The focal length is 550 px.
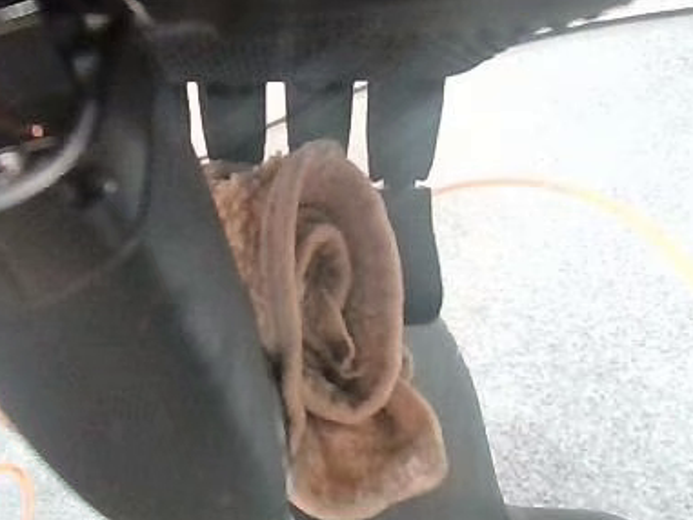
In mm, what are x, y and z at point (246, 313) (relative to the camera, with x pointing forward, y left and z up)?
(77, 14, -8)

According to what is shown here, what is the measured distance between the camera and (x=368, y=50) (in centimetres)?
6.4

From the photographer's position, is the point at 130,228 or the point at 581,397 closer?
the point at 130,228

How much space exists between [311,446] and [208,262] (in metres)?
0.042

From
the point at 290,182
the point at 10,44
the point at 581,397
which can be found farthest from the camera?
the point at 581,397

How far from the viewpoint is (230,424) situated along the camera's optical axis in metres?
0.073

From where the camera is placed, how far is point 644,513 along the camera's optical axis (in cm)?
51.1

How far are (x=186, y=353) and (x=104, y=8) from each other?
0.039 metres

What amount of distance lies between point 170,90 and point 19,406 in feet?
0.136

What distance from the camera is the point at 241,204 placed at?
0.084 m

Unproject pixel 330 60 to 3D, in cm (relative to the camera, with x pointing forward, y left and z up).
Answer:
(6.6, 0.2, 2.4)

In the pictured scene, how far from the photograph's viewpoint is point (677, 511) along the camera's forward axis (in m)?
0.505

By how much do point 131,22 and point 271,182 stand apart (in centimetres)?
3.5

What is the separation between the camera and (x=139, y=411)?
6.5cm

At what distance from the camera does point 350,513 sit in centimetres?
9.4

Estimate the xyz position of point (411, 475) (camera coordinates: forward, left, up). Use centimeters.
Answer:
(9.8, -1.1, -3.7)

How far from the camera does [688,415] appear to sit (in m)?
0.541

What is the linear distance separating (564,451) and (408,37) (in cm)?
56.7

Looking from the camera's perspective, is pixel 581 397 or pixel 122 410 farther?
pixel 581 397

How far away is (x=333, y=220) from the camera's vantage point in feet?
0.307

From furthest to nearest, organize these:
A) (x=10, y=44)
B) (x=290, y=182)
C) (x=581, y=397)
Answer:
(x=581, y=397) → (x=290, y=182) → (x=10, y=44)
